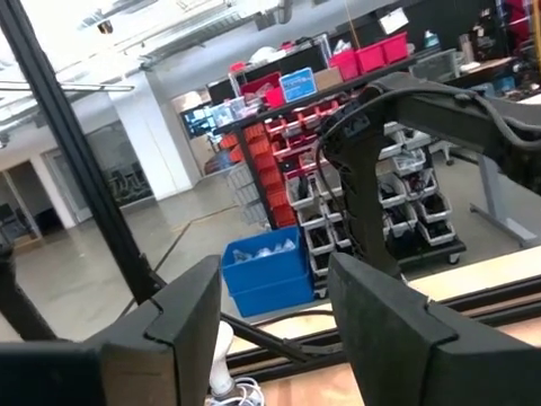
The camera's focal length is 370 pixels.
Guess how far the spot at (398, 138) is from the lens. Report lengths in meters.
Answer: 2.131 meters or so.
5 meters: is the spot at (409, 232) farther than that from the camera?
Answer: No
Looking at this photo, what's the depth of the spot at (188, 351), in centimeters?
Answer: Around 6.5 centimeters.
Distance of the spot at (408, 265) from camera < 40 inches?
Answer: No
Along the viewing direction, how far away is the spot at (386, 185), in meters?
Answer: Looks like 2.254 meters.
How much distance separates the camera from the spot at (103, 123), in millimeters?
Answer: Its depth is about 5391 millimeters.
